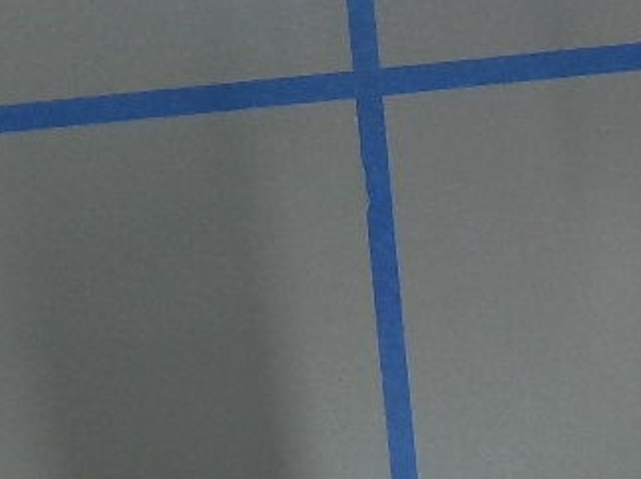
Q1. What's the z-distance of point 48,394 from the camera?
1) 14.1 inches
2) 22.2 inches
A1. 1) 14.1 inches

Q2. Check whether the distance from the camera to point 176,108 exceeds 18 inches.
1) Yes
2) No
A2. 2) No

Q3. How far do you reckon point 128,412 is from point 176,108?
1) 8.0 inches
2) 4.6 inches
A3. 2) 4.6 inches

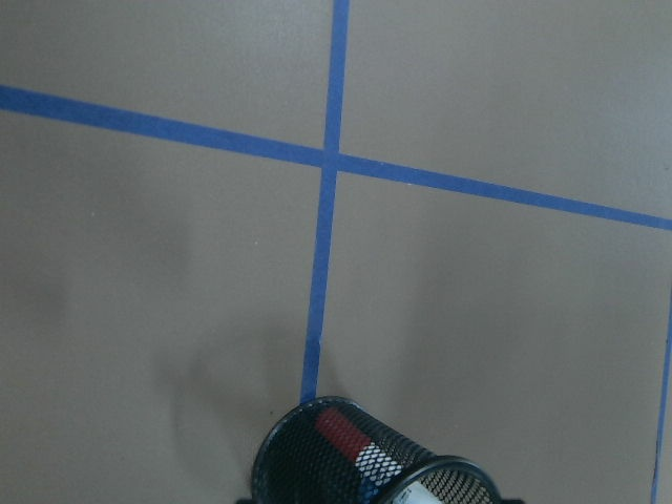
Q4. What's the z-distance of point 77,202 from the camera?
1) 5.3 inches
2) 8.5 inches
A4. 2) 8.5 inches

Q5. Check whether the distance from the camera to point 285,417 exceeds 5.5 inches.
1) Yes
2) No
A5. 1) Yes

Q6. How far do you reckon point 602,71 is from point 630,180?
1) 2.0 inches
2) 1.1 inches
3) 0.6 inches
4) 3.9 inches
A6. 4) 3.9 inches

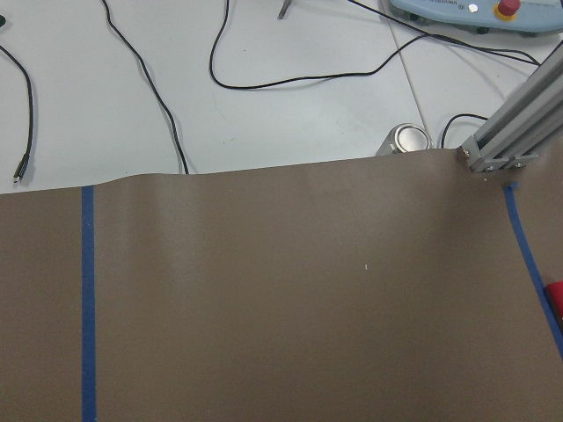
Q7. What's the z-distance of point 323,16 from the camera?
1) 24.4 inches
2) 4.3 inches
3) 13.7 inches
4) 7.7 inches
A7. 1) 24.4 inches

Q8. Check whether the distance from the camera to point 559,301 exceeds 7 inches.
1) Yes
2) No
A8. 1) Yes

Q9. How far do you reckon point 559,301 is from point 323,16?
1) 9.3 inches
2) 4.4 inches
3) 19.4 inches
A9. 3) 19.4 inches

